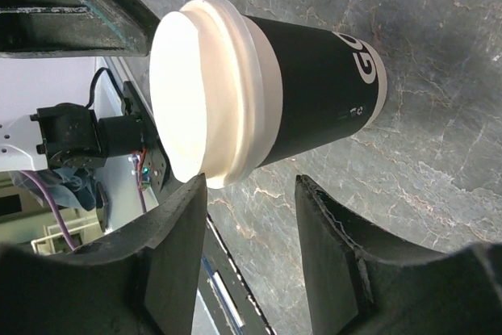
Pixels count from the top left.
<question>Would you say the cup is wider than 4 centimetres?</question>
<answer>yep</answer>
<question>Determine the length of the cup. Don't use digits.</question>
<answer>twelve centimetres</answer>
